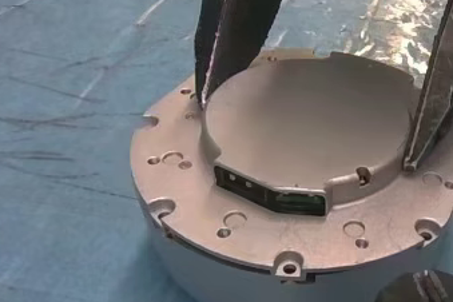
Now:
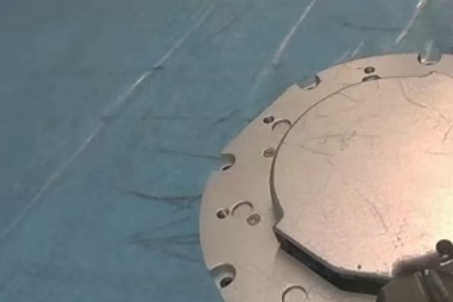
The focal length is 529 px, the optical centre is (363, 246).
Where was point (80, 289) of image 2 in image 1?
out of view
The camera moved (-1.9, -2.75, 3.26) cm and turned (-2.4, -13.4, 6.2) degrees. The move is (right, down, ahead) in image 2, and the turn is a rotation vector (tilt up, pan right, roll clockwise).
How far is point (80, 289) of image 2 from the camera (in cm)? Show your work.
Same point in image 1: out of view, so can't triangulate
Depth ≈ 16.6 cm
